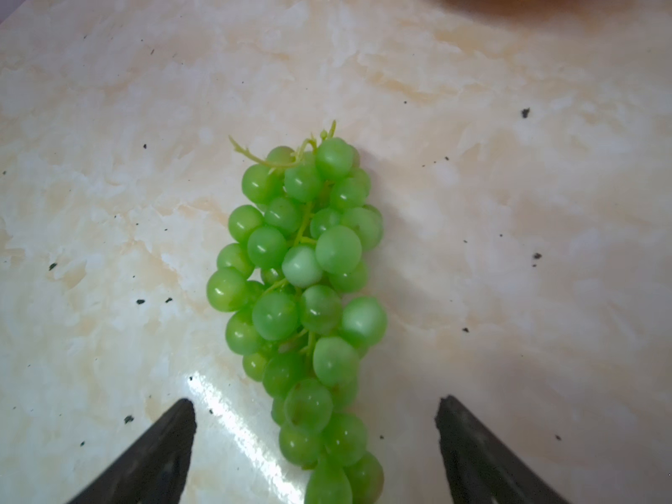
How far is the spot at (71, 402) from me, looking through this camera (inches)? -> ~6.4 in
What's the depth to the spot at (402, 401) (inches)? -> ~5.7 in
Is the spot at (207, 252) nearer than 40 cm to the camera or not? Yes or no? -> yes
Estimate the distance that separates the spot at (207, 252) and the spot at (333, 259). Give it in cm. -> ~11.1 cm
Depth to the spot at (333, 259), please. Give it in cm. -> ~10.8 cm
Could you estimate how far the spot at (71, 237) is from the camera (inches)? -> ~7.7 in
